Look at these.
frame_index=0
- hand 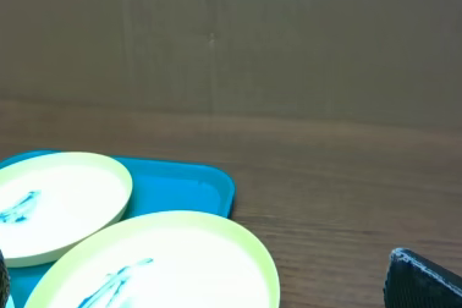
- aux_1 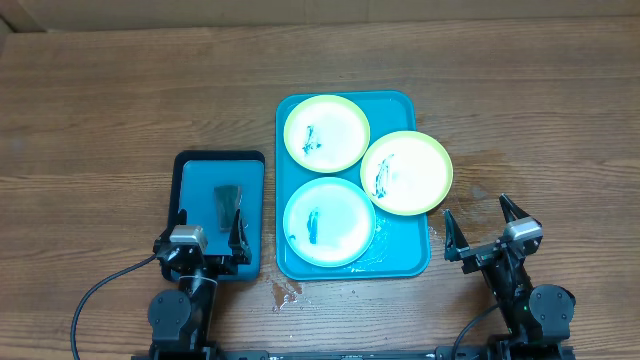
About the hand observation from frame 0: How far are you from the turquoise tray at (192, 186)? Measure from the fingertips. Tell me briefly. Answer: 14.2 inches, roughly.
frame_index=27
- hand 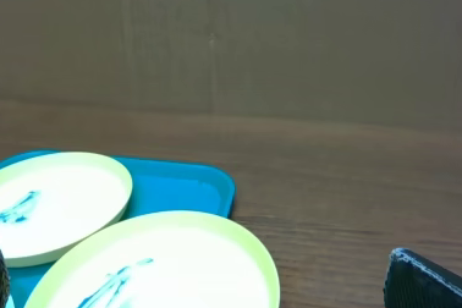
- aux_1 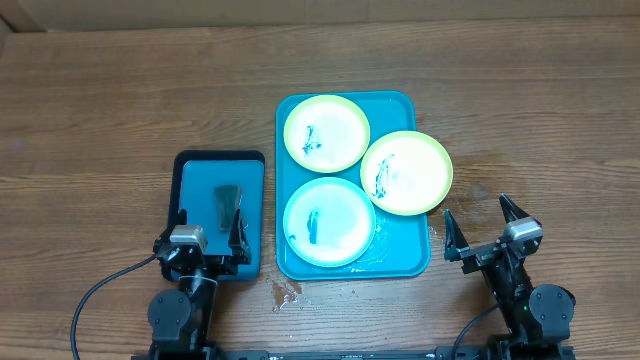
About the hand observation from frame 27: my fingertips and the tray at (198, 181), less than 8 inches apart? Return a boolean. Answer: False
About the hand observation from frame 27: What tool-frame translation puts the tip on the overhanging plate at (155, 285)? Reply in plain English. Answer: 1.3 inches left, 7.0 inches down and 6.4 inches forward in the hand's frame.
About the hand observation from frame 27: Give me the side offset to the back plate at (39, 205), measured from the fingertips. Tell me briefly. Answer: For the back plate at (39, 205): 6.6 inches left.
